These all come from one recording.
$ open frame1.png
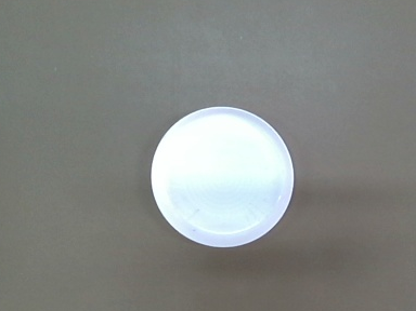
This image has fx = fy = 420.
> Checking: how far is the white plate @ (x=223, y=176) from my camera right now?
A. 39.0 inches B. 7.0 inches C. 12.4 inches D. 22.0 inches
D
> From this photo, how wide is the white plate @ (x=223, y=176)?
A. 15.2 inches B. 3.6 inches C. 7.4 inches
C
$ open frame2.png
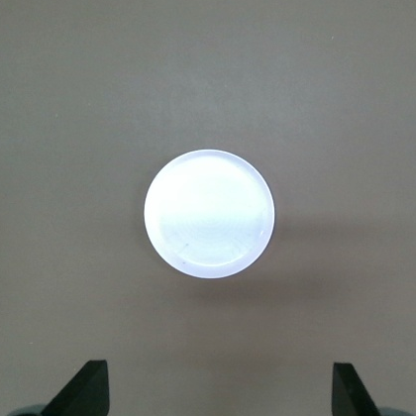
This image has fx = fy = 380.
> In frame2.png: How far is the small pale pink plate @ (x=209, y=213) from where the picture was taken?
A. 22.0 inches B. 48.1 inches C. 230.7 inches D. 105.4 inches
A
